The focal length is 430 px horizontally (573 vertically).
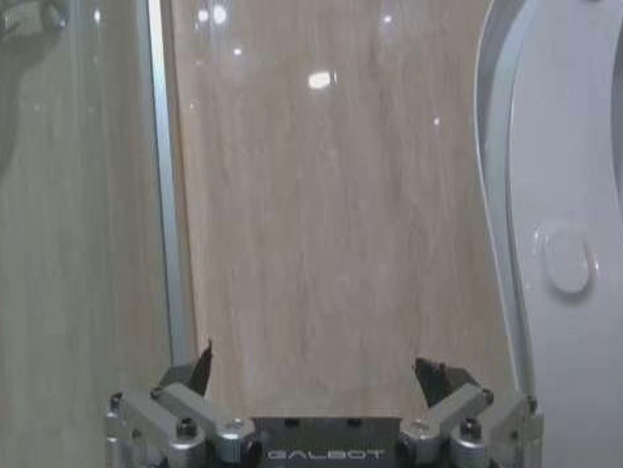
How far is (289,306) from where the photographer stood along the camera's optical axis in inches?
26.62

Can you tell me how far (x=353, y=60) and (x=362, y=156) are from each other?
125mm

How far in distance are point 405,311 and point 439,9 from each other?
1.233ft

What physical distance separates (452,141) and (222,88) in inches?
15.36

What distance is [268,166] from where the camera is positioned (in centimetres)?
70.8

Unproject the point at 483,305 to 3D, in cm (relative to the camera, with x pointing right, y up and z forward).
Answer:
(25.9, -8.1, 64.4)

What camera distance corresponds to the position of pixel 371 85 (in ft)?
2.308

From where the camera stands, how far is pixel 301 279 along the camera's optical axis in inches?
26.75

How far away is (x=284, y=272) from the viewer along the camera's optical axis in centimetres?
68.4

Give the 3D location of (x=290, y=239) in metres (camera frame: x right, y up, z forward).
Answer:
(-0.034, -0.008, 0.689)

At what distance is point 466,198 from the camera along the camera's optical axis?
663mm

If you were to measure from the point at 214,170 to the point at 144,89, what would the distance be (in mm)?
144

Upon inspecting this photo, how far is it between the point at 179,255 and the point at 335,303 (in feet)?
0.809

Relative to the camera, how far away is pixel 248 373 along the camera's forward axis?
670 millimetres

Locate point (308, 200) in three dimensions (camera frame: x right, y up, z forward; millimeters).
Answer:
(-5, 40, 693)

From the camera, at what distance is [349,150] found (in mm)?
695

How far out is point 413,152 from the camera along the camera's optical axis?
0.682 metres

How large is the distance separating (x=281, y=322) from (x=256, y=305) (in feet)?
0.149
